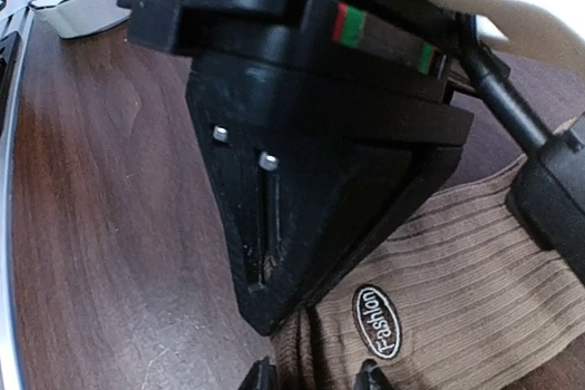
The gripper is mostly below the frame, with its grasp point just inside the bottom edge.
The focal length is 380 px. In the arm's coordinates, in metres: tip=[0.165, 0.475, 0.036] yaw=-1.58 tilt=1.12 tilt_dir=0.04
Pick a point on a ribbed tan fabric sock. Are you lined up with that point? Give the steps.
Ribbed tan fabric sock: at (477, 306)
Going straight down, the gripper lands at: (321, 386)
Offset right in the picture ≈ 0.057 m
Offset up in the picture ≈ 0.024 m
Picture right, in the arm's axes = (cos(yaw), sin(yaw)) = (cos(-1.58), sin(-1.58)) = (-0.009, -1.000)
Picture up, in the arm's axes = (-sin(yaw), cos(yaw)) = (1.000, -0.009)
Move = offset right * picture right + offset up * picture up = 0.057 * (-0.009, -1.000) + 0.024 * (1.000, -0.009) = (0.023, -0.057) m
Target = tip + move = (0.165, 0.475) + (0.023, -0.057) = (0.188, 0.418) m
Length of the move = sqrt(0.023^2 + (-0.057)^2) = 0.061 m
Lined up (within 0.02 m)? 0.061 >= 0.02, so no
